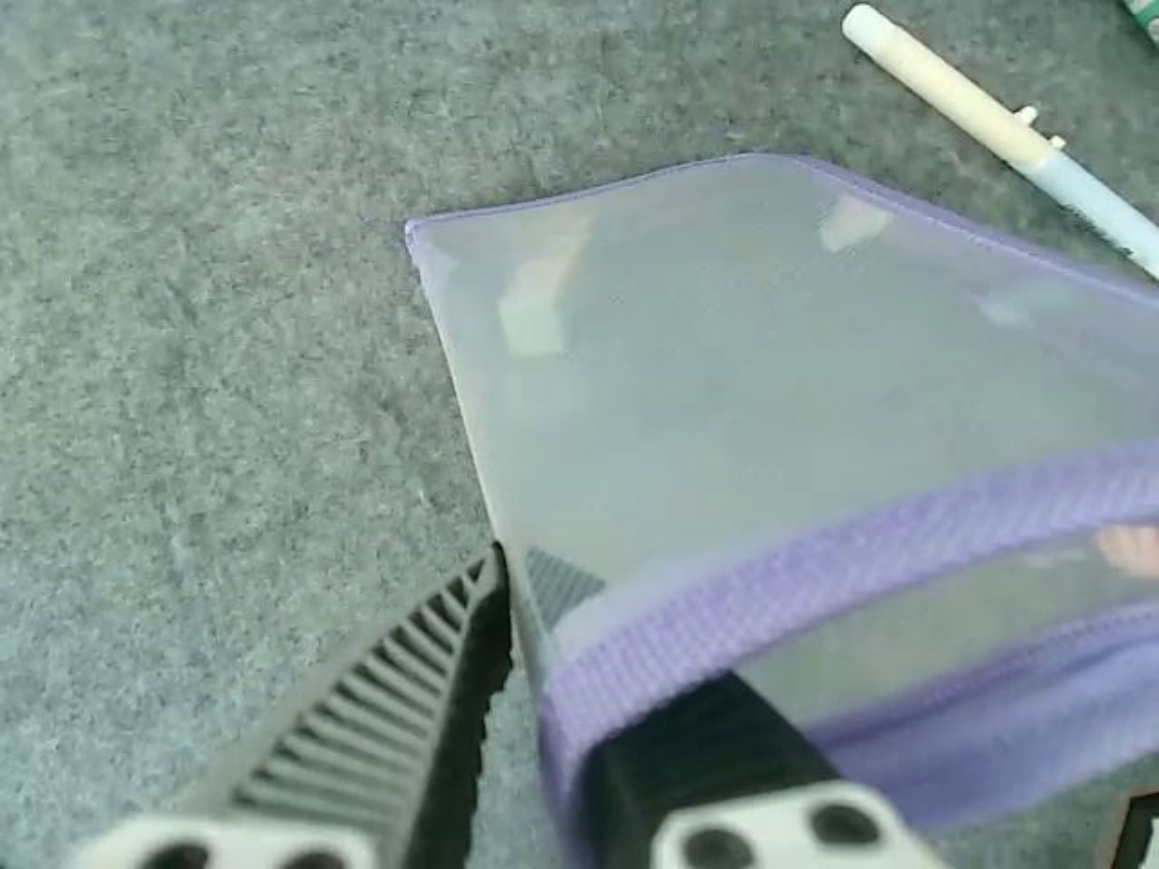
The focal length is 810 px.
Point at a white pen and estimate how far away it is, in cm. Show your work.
Position in the image: (987, 118)
Edge pixels: (996, 154), (1032, 107)
Size in pixels = sqrt((1032 - 996)**2 + (154 - 107)**2) = 59 px
Actual size ~ 2.0 cm
Depth = focal length * actual size / size in pixels = 810 * 2.0 / 59 = 27.5 cm
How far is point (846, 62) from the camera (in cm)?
27.6
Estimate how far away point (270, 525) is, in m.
0.271
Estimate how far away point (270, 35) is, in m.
0.275
